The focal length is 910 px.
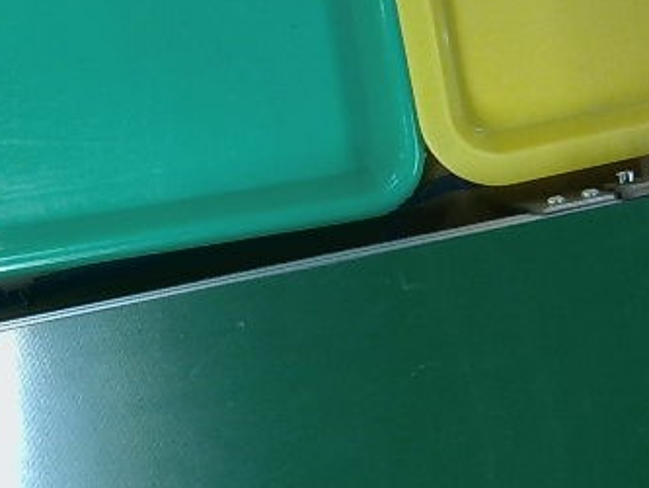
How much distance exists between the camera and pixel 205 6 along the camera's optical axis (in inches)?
16.78

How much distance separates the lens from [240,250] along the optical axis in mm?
439

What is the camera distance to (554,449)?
383 millimetres

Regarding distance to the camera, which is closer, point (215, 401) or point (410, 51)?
point (215, 401)

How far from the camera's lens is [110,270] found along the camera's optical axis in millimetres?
439

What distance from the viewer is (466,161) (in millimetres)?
409

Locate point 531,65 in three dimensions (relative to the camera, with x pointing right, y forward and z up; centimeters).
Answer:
(9.8, 43.4, 8.4)

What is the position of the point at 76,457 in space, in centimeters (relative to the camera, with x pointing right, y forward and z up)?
(-10.5, 38.1, -9.0)

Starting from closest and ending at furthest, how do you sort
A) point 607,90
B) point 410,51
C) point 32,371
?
point 32,371 < point 410,51 < point 607,90

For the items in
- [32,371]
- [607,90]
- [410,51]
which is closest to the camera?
[32,371]

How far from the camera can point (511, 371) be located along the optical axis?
0.380m

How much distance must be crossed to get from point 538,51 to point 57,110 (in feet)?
0.742

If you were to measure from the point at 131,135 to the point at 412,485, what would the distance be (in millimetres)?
206

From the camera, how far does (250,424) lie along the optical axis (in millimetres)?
381

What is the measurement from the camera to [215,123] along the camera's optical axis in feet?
1.418

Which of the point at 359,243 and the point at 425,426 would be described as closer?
the point at 425,426

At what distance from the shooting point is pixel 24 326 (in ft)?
1.228

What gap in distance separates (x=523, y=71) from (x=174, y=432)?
0.759ft

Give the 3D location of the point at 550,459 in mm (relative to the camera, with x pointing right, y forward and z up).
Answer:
(98, 383, -93)

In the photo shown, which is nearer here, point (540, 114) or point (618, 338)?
point (618, 338)

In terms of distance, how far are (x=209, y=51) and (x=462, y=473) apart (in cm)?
22.3

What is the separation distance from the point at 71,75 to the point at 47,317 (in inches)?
4.70

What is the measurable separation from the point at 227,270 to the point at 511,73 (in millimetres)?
165
